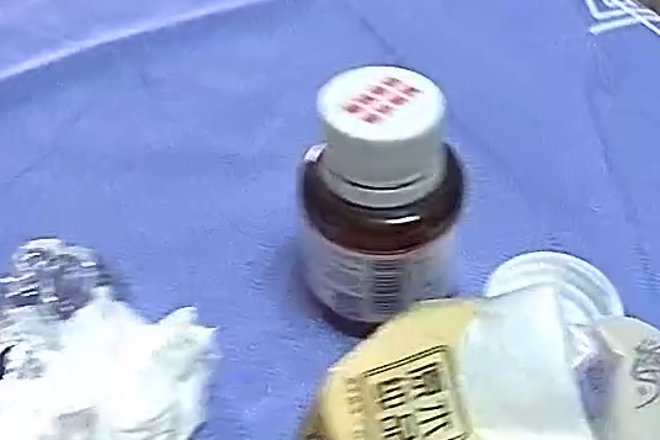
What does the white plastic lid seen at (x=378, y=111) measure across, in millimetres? Around 29mm across.
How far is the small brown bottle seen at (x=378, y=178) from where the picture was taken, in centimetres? It's roughly 18.4cm from the lens.
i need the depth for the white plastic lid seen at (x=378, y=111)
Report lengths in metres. The depth is 0.181m.
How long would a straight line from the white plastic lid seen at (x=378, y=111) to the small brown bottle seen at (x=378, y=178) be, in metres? 0.016m or so.
